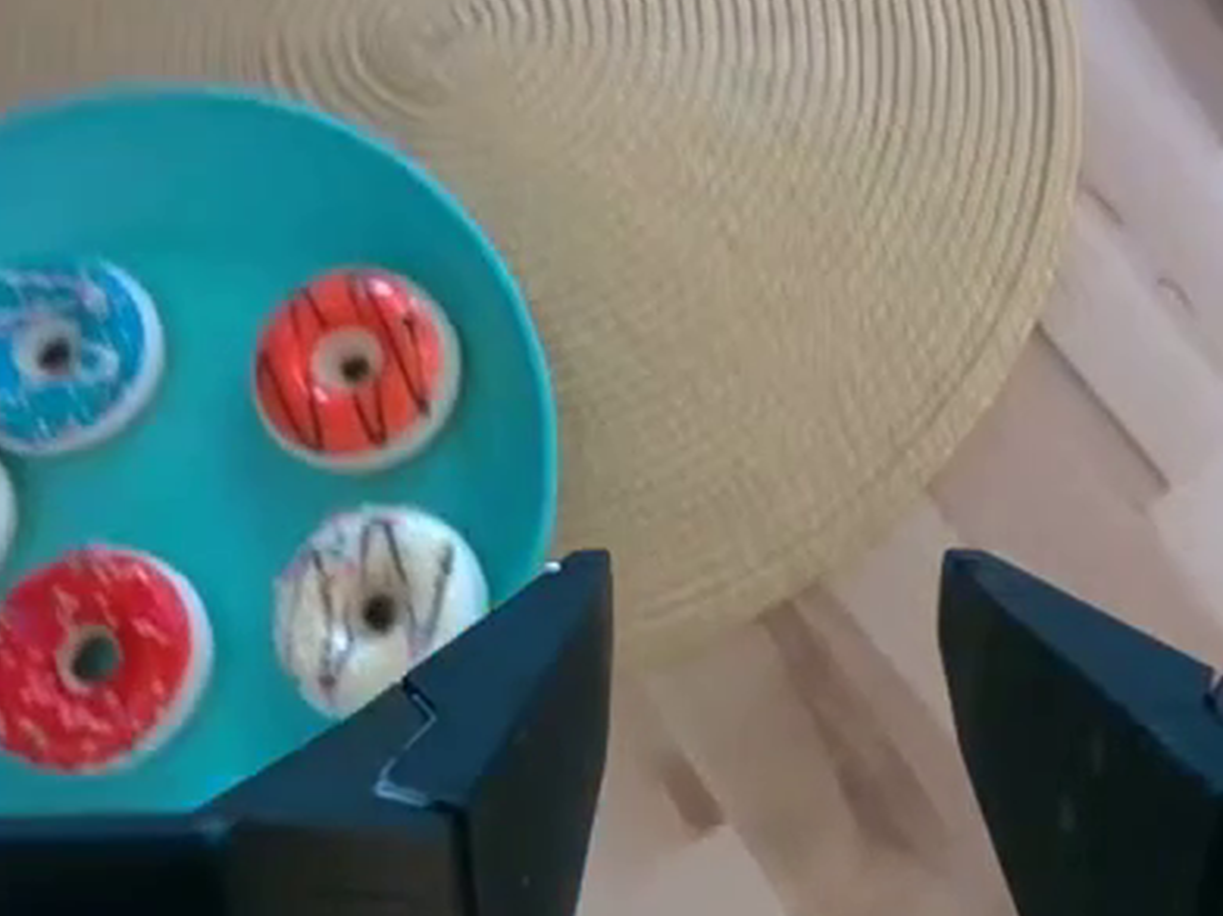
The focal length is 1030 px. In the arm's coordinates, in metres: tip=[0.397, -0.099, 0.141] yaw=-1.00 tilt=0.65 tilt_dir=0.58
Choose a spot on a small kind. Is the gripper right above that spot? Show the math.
Small kind: at (89, 714)
Spot straight below the gripper: (751, 685)
Error right in the image ≈ -0.148 m
Error up in the image ≈ -0.008 m
Image right, in the arm's axes = (cos(yaw), sin(yaw)) = (cos(-1.00), sin(-1.00)) = (0.540, -0.841)
Image up, in the arm's axes = (-sin(yaw), cos(yaw)) = (0.841, 0.540)
Move = error right × image right + error up × image up = -0.148 × (0.540, -0.841) + (-0.008) × (0.841, 0.540) = (-0.087, 0.120) m
Target = tip + move = (0.397, -0.099) + (-0.087, 0.120) = (0.310, 0.021) m
Length of the move = √((-0.087)² + 0.120²) = 0.148 m
Lined up (within 0.02 m)? 0.148 ≥ 0.02, so no
